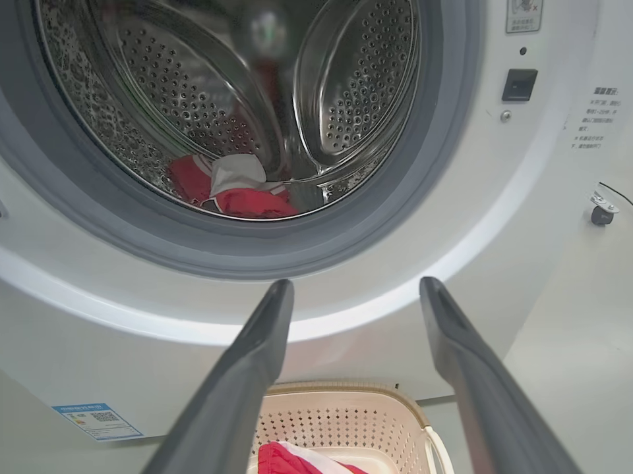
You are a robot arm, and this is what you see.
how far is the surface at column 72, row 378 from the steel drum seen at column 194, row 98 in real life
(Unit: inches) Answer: 17.0 in
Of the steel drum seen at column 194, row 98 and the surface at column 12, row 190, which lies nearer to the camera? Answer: That would be the surface at column 12, row 190.
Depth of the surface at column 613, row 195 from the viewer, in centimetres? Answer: Approximately 92.5 cm.
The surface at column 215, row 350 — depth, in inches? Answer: 12.7 in, roughly.
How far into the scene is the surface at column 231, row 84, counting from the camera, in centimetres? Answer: Roughly 53.9 cm.
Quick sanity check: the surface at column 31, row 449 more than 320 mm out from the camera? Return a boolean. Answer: True
